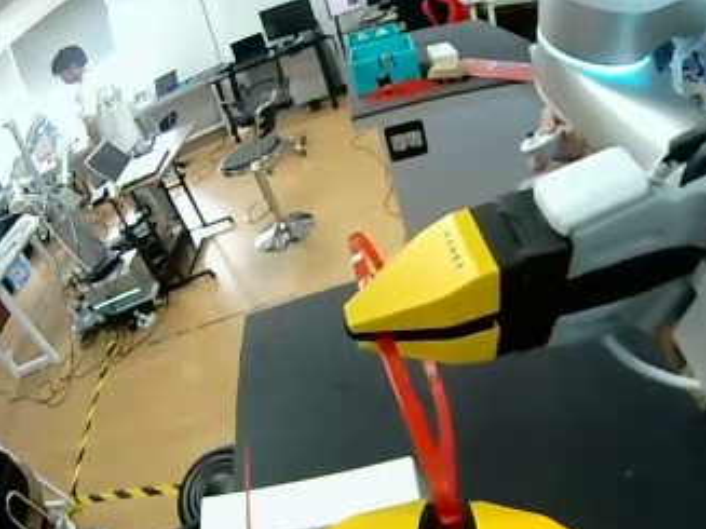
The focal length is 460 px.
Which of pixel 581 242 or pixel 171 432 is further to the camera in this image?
pixel 171 432

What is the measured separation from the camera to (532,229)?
12.2 centimetres

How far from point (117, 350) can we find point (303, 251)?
1.279m

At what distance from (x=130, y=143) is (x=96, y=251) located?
800 mm

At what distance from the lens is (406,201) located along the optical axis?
1.939 m

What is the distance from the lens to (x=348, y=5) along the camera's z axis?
160.55 inches

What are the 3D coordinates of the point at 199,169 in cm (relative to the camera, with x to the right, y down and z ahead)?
(-158.3, -96.6, 441.6)

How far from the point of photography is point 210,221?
3327 mm

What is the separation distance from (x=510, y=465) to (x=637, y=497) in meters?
0.173

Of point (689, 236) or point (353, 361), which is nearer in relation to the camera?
point (689, 236)

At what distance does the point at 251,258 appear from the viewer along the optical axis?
2.728 meters

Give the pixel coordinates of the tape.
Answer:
(426, 424)

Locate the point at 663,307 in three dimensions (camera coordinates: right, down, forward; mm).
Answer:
(121, 15, 149)

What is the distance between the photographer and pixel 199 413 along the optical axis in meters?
1.883

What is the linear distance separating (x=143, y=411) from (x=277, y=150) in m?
1.462

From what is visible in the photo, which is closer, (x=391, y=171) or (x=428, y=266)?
(x=428, y=266)

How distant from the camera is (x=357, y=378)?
2.388ft

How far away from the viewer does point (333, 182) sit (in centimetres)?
320.4
